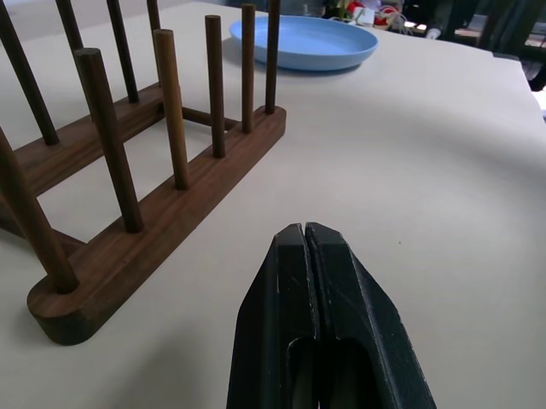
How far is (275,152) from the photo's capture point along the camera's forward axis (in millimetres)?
252

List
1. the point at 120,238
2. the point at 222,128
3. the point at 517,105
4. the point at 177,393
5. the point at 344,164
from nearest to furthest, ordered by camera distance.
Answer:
1. the point at 177,393
2. the point at 120,238
3. the point at 222,128
4. the point at 344,164
5. the point at 517,105

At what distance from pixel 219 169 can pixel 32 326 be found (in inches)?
4.61

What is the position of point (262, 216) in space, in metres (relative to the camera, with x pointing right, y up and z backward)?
(-0.006, -0.006, -0.196)

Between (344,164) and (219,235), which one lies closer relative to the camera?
(219,235)

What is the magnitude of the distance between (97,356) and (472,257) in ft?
0.61

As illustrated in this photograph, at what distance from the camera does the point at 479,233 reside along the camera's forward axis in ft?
0.65

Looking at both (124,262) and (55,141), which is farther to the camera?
(55,141)

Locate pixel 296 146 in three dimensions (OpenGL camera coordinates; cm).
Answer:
(1.8, 4.7, -26.2)

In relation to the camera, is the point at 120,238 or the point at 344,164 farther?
the point at 344,164

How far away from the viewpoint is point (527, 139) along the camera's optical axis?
30.2cm

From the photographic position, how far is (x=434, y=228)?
197 mm

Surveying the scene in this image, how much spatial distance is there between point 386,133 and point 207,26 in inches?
7.14

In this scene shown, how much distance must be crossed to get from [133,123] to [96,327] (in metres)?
0.17

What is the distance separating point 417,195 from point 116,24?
0.23m

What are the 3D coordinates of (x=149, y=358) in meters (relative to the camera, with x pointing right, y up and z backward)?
(-0.047, -0.058, -0.127)

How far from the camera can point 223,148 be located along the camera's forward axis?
0.677ft

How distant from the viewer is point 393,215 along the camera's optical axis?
0.670 ft

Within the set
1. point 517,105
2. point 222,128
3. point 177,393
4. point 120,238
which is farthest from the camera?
point 517,105

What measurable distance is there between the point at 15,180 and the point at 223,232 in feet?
0.33

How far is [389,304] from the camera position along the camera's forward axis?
0.07 m

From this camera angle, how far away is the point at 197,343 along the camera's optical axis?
0.437ft

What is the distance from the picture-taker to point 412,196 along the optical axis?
8.68 inches
